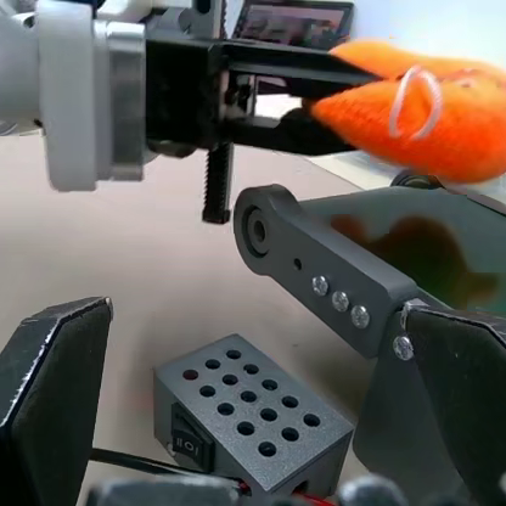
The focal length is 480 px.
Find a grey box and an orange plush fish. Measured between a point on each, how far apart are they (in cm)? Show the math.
Grey box: at (251, 420), depth ≈ 15.4 cm
Orange plush fish: at (428, 102), depth ≈ 14.4 cm
Gap across the image ≈ 11.2 cm
Depth gap = 15.4 − 14.4 = 1.0 cm
Straight-line distance = √(gap across the image² + depth gap²) = √(11.2² + 1.0²) = 11.2 cm
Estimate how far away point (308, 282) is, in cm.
17.4
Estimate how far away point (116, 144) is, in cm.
16.1
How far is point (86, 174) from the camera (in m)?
0.164
